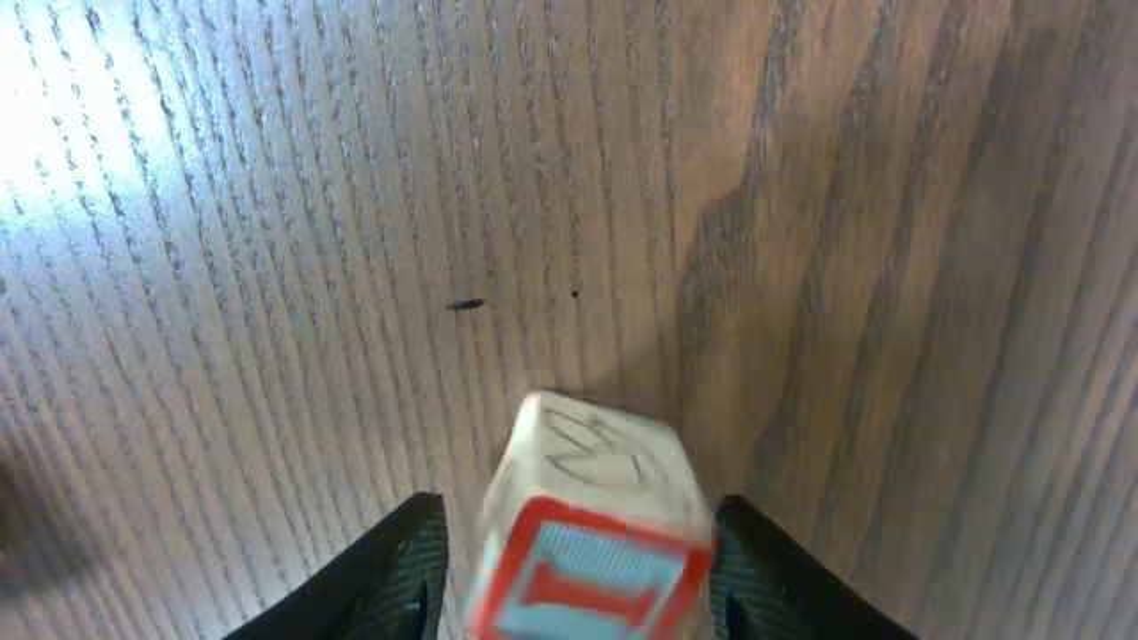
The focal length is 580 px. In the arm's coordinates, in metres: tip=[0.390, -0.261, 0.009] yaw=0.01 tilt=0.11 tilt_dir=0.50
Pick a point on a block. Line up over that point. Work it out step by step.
Block: pixel (598, 523)
Spot straight below the gripper: (567, 524)
Error right in the image ≈ 0.004 m
Error up in the image ≈ 0.006 m
Image right, in the arm's axes = (cos(yaw), sin(yaw)) = (cos(0.01), sin(0.01)) = (1.000, 0.010)
Image up, in the arm's axes = (-sin(yaw), cos(yaw)) = (-0.010, 1.000)
Move = error right · image right + error up · image up = 0.004 · (1.000, 0.010) + 0.006 · (-0.010, 1.000) = (0.004, 0.006) m
Target = tip + move = (0.390, -0.261) + (0.004, 0.006) = (0.394, -0.255) m
Distance to move = √(0.004² + 0.006²) = 0.007 m
Lined up already (within 0.02 m)? 0.007 < 0.02, so yes
